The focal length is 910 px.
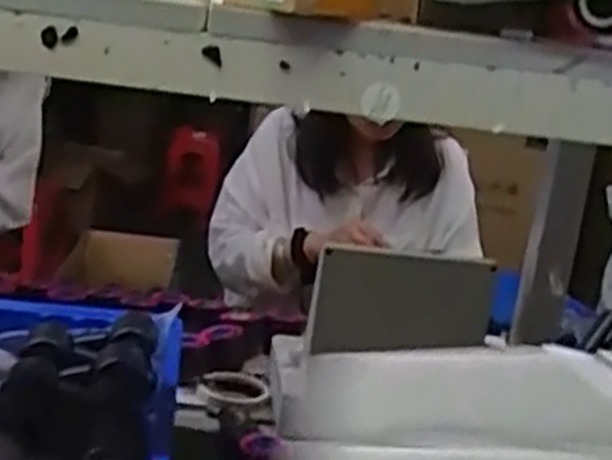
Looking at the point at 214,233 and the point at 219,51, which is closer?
the point at 219,51

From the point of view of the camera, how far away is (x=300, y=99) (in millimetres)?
586

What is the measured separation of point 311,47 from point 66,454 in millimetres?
429

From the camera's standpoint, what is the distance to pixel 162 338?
1.055 meters

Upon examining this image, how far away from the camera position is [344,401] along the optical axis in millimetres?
190

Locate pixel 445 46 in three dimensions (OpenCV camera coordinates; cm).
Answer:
(8.8, -11.7, 58.6)

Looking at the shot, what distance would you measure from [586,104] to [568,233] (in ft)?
1.561

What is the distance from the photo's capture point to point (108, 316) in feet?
3.527

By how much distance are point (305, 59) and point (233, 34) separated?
0.160 ft

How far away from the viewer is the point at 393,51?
1.916 ft

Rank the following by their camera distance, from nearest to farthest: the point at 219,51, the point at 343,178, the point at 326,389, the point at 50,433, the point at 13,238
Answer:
the point at 326,389 < the point at 219,51 < the point at 50,433 < the point at 343,178 < the point at 13,238

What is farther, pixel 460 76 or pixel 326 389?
pixel 460 76

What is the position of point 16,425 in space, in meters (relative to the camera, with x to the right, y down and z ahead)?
(-0.264, 0.178, 0.813)

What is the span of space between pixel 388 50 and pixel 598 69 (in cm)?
13.3

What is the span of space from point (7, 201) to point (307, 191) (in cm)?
49.9

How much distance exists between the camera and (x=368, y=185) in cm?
157.3

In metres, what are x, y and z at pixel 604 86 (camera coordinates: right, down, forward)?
(0.189, -0.092, 0.595)

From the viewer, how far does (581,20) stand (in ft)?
2.161

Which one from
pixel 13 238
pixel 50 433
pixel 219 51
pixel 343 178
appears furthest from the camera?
pixel 13 238

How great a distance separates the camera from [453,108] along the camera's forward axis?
59.8cm

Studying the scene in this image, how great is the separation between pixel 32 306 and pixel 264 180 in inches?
23.37

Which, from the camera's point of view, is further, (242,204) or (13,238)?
(13,238)

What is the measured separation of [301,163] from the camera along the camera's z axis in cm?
154.1
